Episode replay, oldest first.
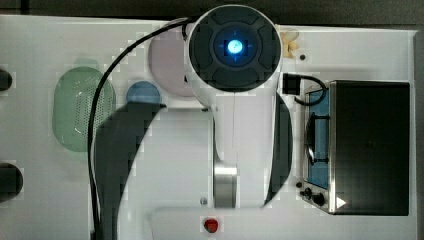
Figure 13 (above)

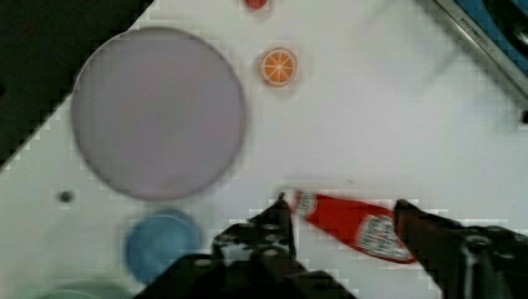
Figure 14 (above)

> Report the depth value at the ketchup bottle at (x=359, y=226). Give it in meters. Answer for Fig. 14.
about 0.553 m
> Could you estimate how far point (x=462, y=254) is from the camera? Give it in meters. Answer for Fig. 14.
about 0.119 m
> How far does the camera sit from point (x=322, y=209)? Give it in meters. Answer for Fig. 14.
about 0.562 m
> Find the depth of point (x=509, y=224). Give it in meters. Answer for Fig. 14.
about 0.577 m
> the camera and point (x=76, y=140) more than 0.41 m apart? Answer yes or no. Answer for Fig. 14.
yes
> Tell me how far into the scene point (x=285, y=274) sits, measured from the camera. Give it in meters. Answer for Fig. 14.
about 0.092 m
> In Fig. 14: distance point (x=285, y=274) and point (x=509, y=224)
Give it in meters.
about 0.608 m
